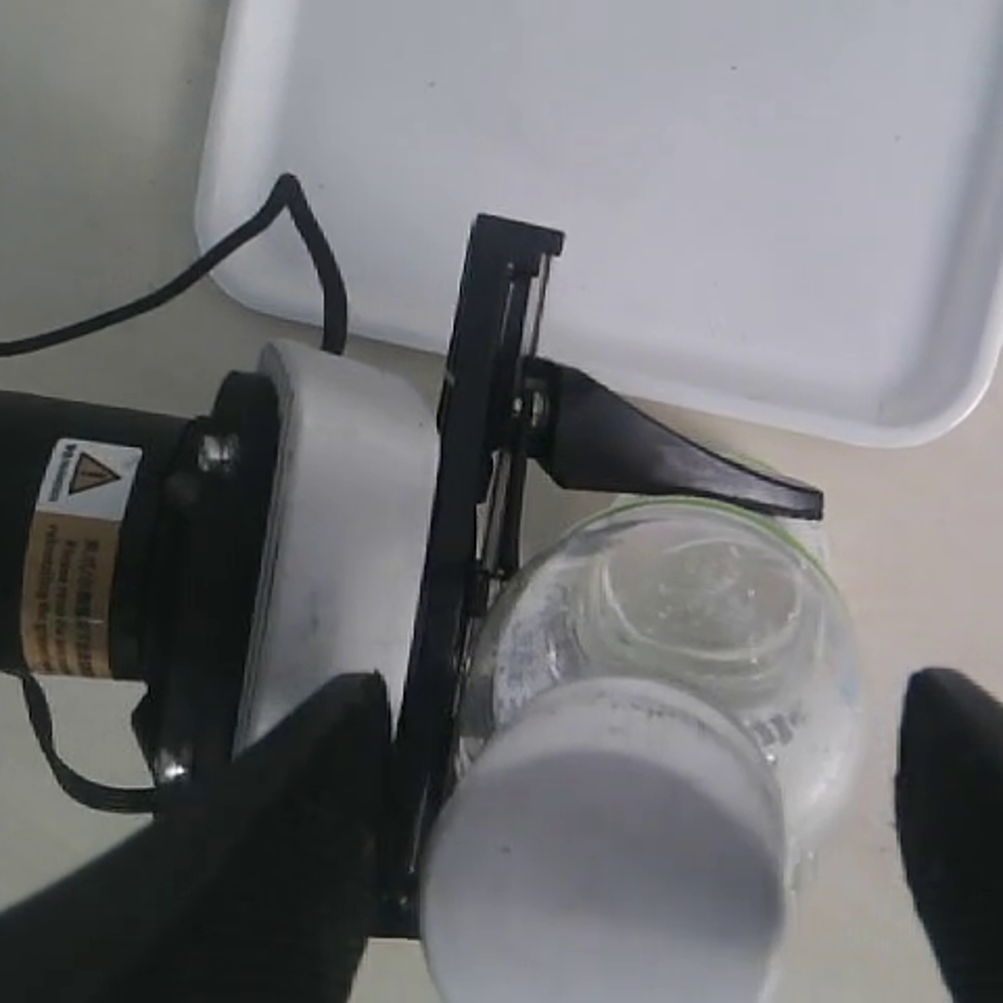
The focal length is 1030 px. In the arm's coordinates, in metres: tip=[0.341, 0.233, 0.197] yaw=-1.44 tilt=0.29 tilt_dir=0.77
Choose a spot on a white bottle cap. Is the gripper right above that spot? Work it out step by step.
White bottle cap: pixel (607, 857)
Spot straight below the gripper: (651, 752)
Offset right in the picture ≈ -0.003 m
Offset up in the picture ≈ -0.006 m
Picture right, in the arm's axes = (cos(yaw), sin(yaw)) = (cos(-1.44), sin(-1.44)) = (0.130, -0.991)
Picture up, in the arm's axes = (-sin(yaw), cos(yaw)) = (0.991, 0.130)
Move = offset right * picture right + offset up * picture up = -0.003 * (0.130, -0.991) + (-0.006) * (0.991, 0.130) = (-0.006, 0.002) m
Target = tip + move = (0.341, 0.233) + (-0.006, 0.002) = (0.335, 0.235) m
Length of the move = sqrt((-0.006)^2 + 0.002^2) = 0.006 m
Lined up (within 0.02 m)? 0.006 < 0.02, so yes
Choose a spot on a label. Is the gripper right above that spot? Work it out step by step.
Label: pixel (90, 475)
Spot straight below the gripper: (651, 752)
Offset right in the picture ≈ -0.117 m
Offset up in the picture ≈ 0.019 m
Picture right, in the arm's axes = (cos(yaw), sin(yaw)) = (cos(-1.44), sin(-1.44)) = (0.130, -0.991)
Picture up, in the arm's axes = (-sin(yaw), cos(yaw)) = (0.991, 0.130)
Move = offset right * picture right + offset up * picture up = -0.117 * (0.130, -0.991) + 0.019 * (0.991, 0.130) = (0.004, 0.118) m
Target = tip + move = (0.341, 0.233) + (0.004, 0.118) = (0.345, 0.351) m
Length of the move = sqrt(0.004^2 + 0.118^2) = 0.118 m
Lined up (within 0.02 m)? 0.118 >= 0.02, so no
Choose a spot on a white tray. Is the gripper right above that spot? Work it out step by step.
White tray: pixel (788, 187)
Spot straight below the gripper: (651, 752)
Offset right in the picture ≈ 0.009 m
Offset up in the picture ≈ 0.097 m
Picture right, in the arm's axes = (cos(yaw), sin(yaw)) = (cos(-1.44), sin(-1.44)) = (0.130, -0.991)
Picture up, in the arm's axes = (-sin(yaw), cos(yaw)) = (0.991, 0.130)
Move = offset right * picture right + offset up * picture up = 0.009 * (0.130, -0.991) + 0.097 * (0.991, 0.130) = (0.097, 0.004) m
Target = tip + move = (0.341, 0.233) + (0.097, 0.004) = (0.438, 0.237) m
Length of the move = sqrt(0.097^2 + 0.004^2) = 0.097 m
Lined up (within 0.02 m)? 0.097 >= 0.02, so no
